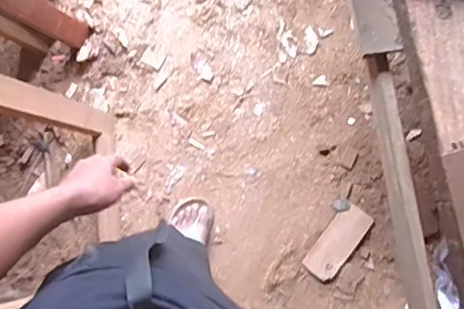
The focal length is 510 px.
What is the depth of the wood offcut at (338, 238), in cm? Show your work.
Endpoints: (361, 209), (312, 275)
True span ≈ 22.7 cm
Span in the image = sqrt((361 - 312)^2 + (275 - 209)^2) = 82 px
Distance from the camera = focal length * true span / span in the image = 510 * 22.7 / 82 = 141.2 cm
